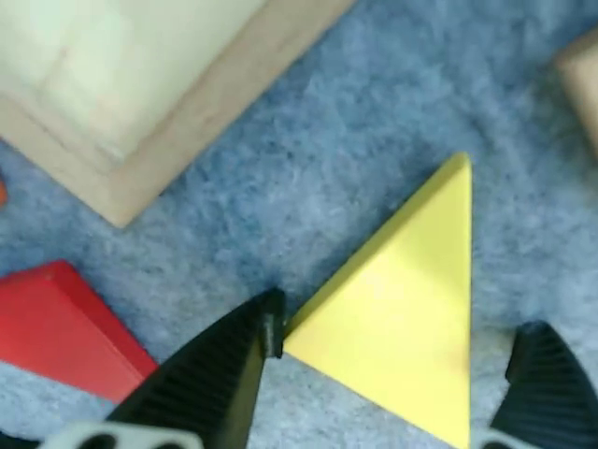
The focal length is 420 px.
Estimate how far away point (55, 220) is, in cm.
10.7
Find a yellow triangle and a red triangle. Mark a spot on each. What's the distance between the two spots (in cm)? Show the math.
Yellow triangle: at (383, 329), depth ≈ 10.4 cm
Red triangle: at (61, 334), depth ≈ 11.9 cm
Difference in the image plane ≈ 8.8 cm
Depth difference = 11.9 − 10.4 = 1.5 cm
Distance = √(difference in the image plane² + depth difference²) = √(8.8² + 1.5²) = 8.9 cm
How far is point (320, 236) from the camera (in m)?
0.100
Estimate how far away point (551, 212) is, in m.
0.088
